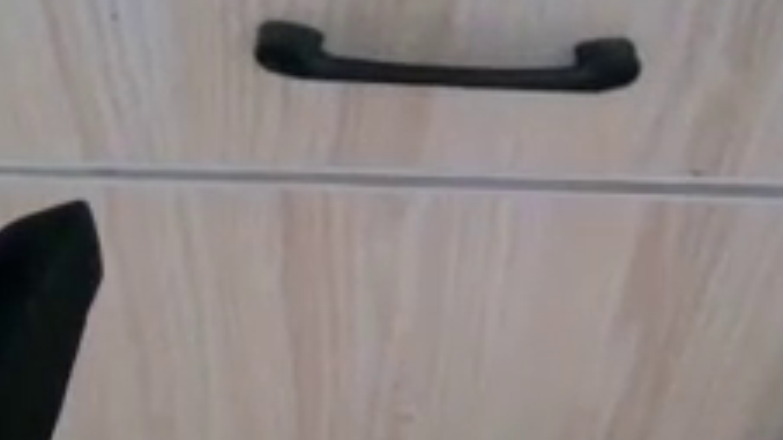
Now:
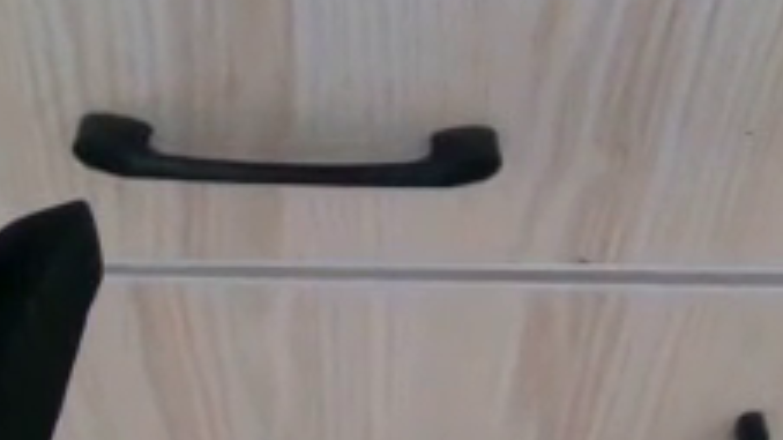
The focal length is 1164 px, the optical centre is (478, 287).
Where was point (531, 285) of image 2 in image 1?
[649, 197]
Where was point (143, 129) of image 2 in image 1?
[315, 36]
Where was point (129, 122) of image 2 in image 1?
[302, 30]
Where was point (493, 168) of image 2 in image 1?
[629, 77]
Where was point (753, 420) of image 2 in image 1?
out of view
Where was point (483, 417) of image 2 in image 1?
[586, 332]
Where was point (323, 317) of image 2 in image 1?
[452, 227]
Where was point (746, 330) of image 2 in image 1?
out of view
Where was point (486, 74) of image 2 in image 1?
out of view
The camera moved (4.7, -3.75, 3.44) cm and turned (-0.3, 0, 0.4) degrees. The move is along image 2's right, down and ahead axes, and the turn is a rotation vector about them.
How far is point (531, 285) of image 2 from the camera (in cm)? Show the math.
Same point in image 1: (649, 197)
Lens distortion: small
Corrected for the turn = (649, 197) rotated by (0.3, 0, -0.4) degrees = (648, 190)
Disparity in x = 648 - 531 = 117 px
Pixels from centre = 648 - 478 = 170 px
Depth = (focal length × move right - pixels from centre × move ahead) / disparity = (1164 × 4.7 - 170 × 3.44) / 117 = (5470.8 - 584.8) / 117 = 4886 / 117 = 41.8 cm
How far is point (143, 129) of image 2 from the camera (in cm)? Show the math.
Same point in image 1: (315, 36)
Lens distortion: small
Corrected for the turn = (315, 36) rotated by (0.3, 0, -0.4) degrees = (313, 31)
Disparity in x = 313 - 143 = 170 px
Pixels from centre = 313 - 478 = -165 px
Depth = (focal length × move right - pixels from centre × move ahead) / disparity = (1164 × 4.7 - (-165) × 3.44) / 170 = (5470.8 - (-567.6)) / 170 = 6038.4 / 170 = 35.5 cm
